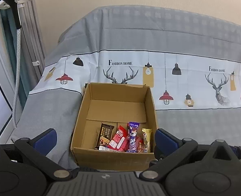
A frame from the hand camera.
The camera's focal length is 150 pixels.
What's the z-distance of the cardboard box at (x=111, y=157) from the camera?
It's about 45.5 centimeters away.

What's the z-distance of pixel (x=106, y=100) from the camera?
It's about 73.8 centimeters away.

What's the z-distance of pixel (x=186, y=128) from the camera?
It's about 66.2 centimeters away.

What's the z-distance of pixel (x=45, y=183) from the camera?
It's about 5.0 centimeters away.

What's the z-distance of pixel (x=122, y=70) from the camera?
It's about 78.9 centimeters away.

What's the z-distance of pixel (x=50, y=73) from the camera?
It's about 71.2 centimeters away.

